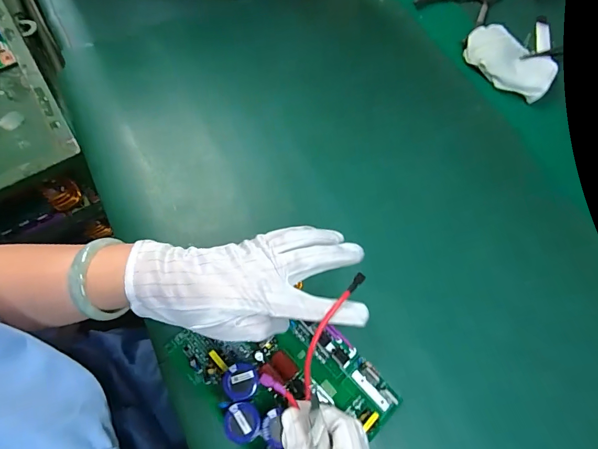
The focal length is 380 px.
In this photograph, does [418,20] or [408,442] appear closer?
[408,442]

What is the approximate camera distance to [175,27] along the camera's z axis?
54.4 cm

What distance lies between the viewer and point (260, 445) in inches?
13.48

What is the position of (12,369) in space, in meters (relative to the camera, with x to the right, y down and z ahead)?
(-0.198, 0.100, 0.262)

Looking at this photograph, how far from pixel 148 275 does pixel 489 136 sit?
467mm

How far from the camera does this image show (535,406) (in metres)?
0.383

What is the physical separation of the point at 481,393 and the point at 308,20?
53.9 centimetres

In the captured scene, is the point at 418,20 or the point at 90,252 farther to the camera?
the point at 418,20

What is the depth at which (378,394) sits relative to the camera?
367mm

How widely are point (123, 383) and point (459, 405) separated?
364 mm

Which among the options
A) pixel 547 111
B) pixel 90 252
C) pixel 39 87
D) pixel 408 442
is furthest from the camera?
pixel 547 111

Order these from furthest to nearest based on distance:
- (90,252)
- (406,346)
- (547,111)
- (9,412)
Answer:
(547,111) → (406,346) → (90,252) → (9,412)

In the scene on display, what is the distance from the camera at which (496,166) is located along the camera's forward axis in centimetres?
50.4

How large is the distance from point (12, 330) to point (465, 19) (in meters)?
0.677

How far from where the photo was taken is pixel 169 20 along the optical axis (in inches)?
21.74

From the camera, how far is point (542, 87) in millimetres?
511

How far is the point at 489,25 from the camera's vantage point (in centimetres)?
55.9

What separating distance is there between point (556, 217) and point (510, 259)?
123mm

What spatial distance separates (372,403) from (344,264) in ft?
0.473

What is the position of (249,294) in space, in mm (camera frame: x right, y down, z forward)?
(-40, 56, 301)

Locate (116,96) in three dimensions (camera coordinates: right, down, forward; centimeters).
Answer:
(-24.5, -17.1, 50.9)

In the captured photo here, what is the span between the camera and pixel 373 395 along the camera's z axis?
36.6cm
